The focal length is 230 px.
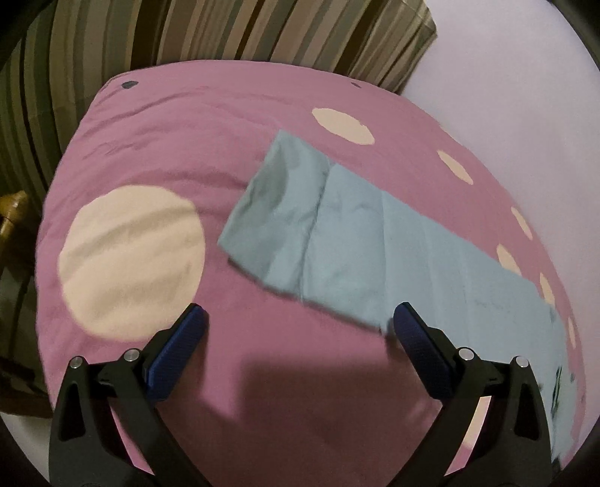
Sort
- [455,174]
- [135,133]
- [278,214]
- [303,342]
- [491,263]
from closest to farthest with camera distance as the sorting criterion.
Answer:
[303,342]
[278,214]
[135,133]
[491,263]
[455,174]

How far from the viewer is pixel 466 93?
0.546 m

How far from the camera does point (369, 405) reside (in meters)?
0.107

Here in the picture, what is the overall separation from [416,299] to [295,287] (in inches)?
3.52

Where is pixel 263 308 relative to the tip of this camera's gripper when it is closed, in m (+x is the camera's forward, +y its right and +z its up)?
(-0.007, -0.021, -0.001)

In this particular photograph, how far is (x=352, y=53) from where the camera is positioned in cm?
54.5

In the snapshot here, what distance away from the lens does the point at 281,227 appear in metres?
0.145

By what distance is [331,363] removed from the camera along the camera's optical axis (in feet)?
0.383

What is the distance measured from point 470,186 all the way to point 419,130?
0.191 m

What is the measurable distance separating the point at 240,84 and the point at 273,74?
0.132m

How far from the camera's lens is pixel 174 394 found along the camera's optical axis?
3.14 inches

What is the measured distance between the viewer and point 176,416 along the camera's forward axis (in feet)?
0.240

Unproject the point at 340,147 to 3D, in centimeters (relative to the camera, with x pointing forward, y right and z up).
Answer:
(26.9, 4.8, 12.1)

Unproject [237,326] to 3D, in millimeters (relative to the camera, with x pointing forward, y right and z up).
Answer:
(112, -34, -44)

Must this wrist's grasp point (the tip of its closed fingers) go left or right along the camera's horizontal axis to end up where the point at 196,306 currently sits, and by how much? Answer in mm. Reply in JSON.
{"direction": "left", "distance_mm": 50}

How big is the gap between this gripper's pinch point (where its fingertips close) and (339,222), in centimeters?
6.4

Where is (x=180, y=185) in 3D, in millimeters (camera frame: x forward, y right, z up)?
(149, -89, 43)

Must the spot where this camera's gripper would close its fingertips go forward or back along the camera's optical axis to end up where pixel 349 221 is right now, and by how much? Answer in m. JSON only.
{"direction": "forward", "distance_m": 0.033}

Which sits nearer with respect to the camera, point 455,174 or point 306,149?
point 306,149

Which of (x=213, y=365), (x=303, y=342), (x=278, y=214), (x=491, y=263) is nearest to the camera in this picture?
(x=213, y=365)

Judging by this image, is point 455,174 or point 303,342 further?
point 455,174

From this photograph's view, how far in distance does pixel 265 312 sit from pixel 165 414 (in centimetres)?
7.9

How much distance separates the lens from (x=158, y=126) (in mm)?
184

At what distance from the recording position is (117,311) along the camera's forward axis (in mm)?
88

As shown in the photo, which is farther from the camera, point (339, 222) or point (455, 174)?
point (455, 174)

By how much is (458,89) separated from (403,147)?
0.619m

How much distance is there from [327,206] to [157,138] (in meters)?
0.174
